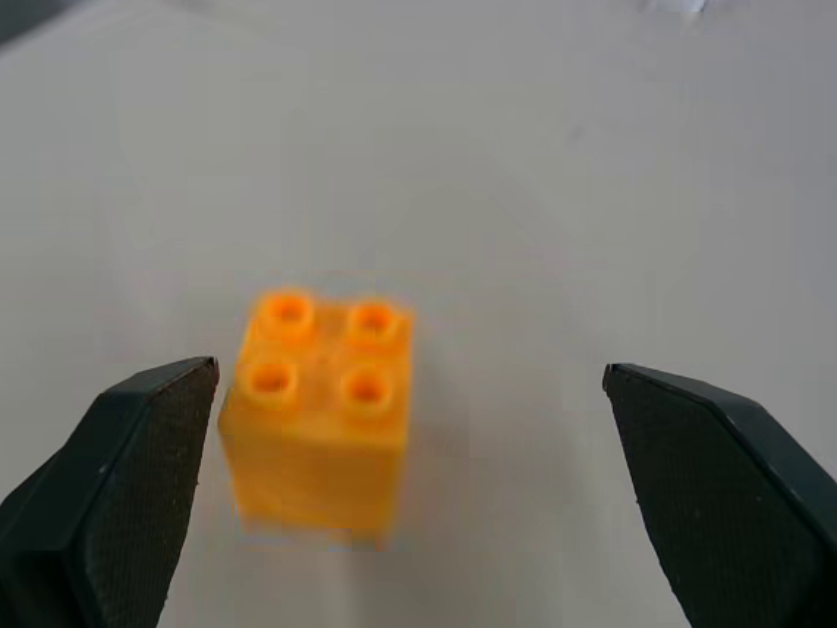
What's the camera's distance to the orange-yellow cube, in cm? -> Approx. 9.7 centimetres
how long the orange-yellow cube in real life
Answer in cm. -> Approx. 4.5 centimetres
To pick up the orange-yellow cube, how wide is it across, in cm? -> Approx. 3.2 centimetres
